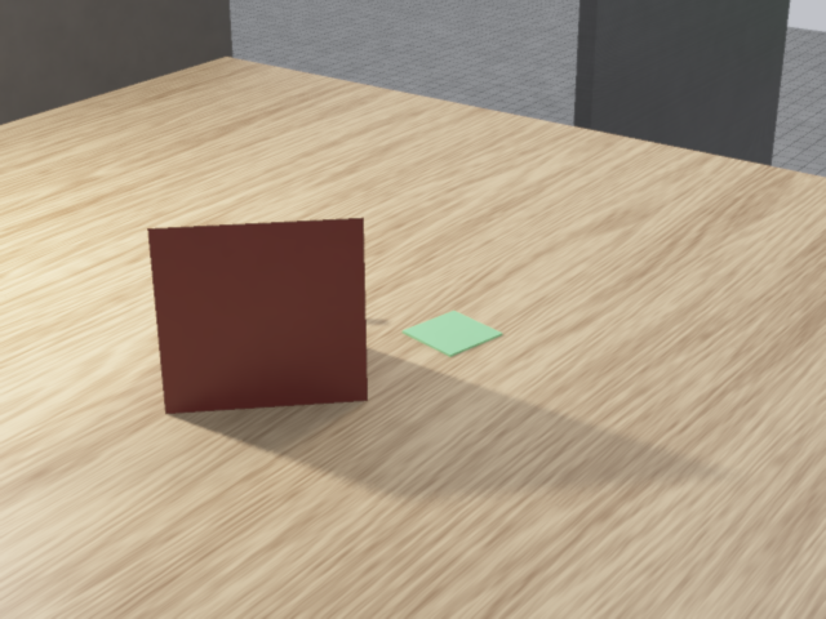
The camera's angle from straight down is 65°.
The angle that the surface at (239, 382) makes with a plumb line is 0°.
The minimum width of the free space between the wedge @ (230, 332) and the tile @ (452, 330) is 38 mm.
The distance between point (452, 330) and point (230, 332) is 200 mm.
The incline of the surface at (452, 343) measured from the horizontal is 0°.
